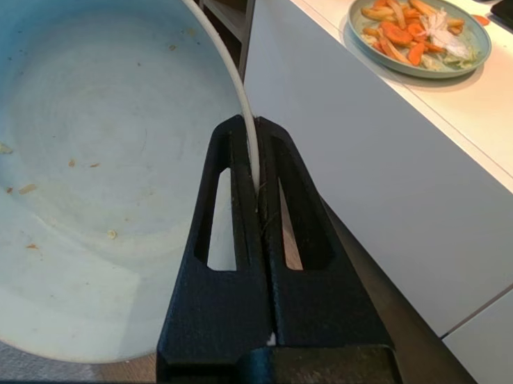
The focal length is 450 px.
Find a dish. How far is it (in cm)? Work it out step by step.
Position in the image: (421, 36)
Endpoints: (349, 17), (489, 52)
Apparent size = √((489 − 349)² + (52 − 17)²) = 144 px
True size ≈ 19.7 cm
Distance = focal length × true size ÷ apparent size = 450 × 19.7 ÷ 144 = 61.6 cm
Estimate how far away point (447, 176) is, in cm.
55.7
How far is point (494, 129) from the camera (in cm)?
54.7
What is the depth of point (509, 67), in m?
0.627
